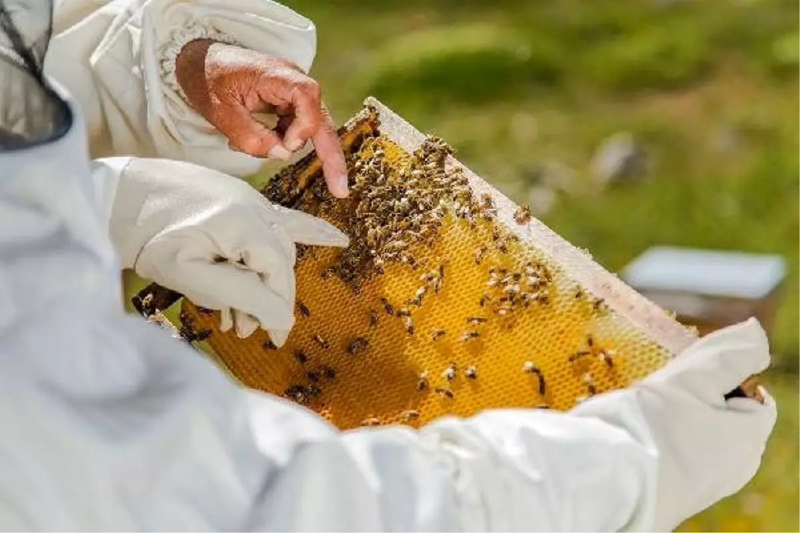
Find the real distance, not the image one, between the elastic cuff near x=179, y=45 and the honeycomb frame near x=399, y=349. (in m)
Roughly 0.37 meters
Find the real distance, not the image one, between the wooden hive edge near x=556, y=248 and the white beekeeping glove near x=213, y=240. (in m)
Roughly 0.33 meters
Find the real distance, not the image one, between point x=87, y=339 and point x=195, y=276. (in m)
Roughly 0.34 meters
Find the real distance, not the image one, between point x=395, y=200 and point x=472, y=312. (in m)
Roughly 0.17 meters
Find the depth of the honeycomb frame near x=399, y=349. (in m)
Roughly 1.76 meters
